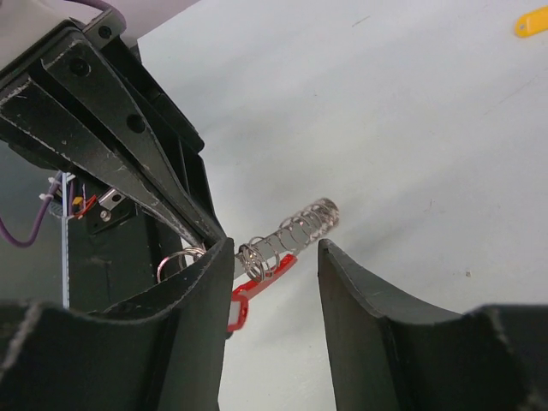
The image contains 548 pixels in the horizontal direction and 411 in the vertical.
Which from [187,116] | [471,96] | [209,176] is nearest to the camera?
[471,96]

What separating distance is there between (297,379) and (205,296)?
0.776ft

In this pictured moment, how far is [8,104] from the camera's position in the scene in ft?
0.46

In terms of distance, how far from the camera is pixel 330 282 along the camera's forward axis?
0.11m

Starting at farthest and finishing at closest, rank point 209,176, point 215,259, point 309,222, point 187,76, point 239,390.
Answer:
point 187,76 > point 209,176 > point 239,390 > point 309,222 > point 215,259

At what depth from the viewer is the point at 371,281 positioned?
9.5 cm

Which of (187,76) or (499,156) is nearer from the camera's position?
(499,156)

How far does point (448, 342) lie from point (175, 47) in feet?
1.98

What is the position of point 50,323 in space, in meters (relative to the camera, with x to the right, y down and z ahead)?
(-0.024, 0.012, 0.035)

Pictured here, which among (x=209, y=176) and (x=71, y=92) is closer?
(x=71, y=92)

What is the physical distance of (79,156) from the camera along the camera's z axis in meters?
0.16

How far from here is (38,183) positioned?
20.43 inches

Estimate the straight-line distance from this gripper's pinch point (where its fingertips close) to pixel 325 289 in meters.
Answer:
0.04

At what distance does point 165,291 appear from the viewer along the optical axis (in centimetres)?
8.8

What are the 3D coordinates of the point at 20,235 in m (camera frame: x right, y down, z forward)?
(-0.375, 0.040, 0.483)

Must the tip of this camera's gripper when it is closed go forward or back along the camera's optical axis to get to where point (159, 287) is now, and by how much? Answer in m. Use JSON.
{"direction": "back", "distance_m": 0.058}

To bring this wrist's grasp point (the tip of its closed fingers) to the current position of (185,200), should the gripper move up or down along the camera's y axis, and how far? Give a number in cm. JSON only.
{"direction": "up", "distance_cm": 2.0}

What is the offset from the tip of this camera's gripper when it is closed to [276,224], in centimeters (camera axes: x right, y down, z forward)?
(0.0, 0.1, 20.4)

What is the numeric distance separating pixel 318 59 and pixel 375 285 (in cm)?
39.7

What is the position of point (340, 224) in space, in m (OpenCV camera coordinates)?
(0.062, 0.017, 0.330)

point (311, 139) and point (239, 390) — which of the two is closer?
point (239, 390)

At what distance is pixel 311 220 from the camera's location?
0.796 ft

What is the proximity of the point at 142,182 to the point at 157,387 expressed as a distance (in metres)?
0.12

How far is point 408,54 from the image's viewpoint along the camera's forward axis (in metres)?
0.39

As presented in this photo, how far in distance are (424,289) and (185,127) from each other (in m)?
0.23

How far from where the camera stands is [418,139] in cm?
33.9

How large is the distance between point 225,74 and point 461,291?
398 mm
